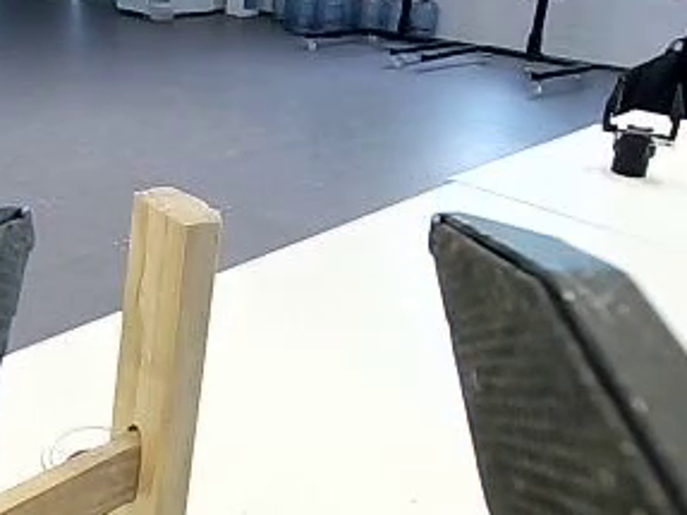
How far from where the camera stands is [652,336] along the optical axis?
6.8cm

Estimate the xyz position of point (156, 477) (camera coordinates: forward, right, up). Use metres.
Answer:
(0.223, -0.058, -0.067)

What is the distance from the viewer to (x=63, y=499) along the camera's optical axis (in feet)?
0.670

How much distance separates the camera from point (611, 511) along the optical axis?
2.48 inches

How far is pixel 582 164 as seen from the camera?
113.3 cm

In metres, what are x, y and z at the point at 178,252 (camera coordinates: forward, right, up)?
(0.197, -0.046, 0.001)

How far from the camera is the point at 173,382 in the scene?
209 mm

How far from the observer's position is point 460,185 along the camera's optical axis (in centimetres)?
98.3

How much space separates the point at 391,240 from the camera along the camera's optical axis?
801mm

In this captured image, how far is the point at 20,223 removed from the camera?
9.1cm

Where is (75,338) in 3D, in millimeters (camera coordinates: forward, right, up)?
(573, -218, -67)

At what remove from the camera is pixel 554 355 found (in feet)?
0.228
